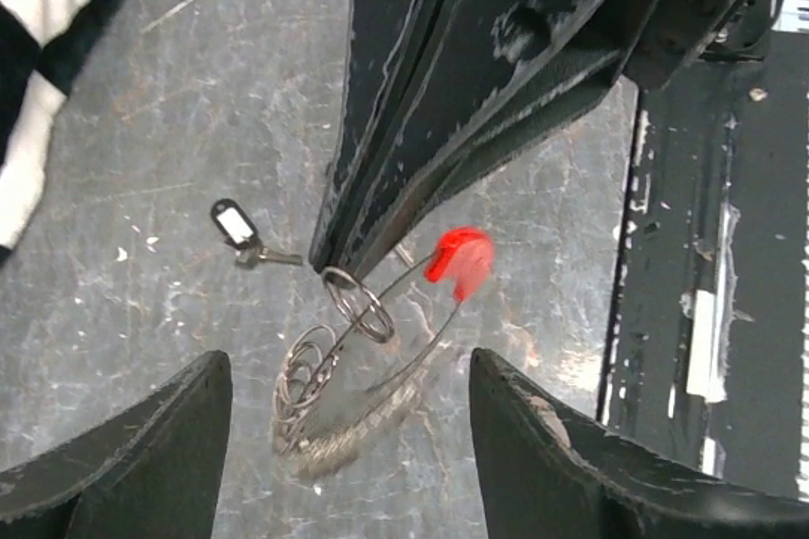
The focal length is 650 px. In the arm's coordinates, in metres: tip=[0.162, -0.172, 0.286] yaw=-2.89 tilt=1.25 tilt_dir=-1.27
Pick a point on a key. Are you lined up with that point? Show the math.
Key: at (258, 254)
Spot straight below the gripper: (418, 465)
Error right in the picture ≈ -0.109 m
Error up in the picture ≈ 0.150 m
Picture right, in the arm's axes = (cos(yaw), sin(yaw)) = (cos(-2.89), sin(-2.89)) = (-0.969, -0.249)
Picture up, in the arm's axes = (-sin(yaw), cos(yaw)) = (0.249, -0.969)
Move = error right × picture right + error up × picture up = -0.109 × (-0.969, -0.249) + 0.150 × (0.249, -0.969) = (0.143, -0.118) m
Goal = tip + move = (0.162, -0.172) + (0.143, -0.118) = (0.305, -0.290) m
Length of the move = √(0.143² + (-0.118)²) = 0.185 m
Lined up (within 0.02 m)? 0.185 ≥ 0.02, so no
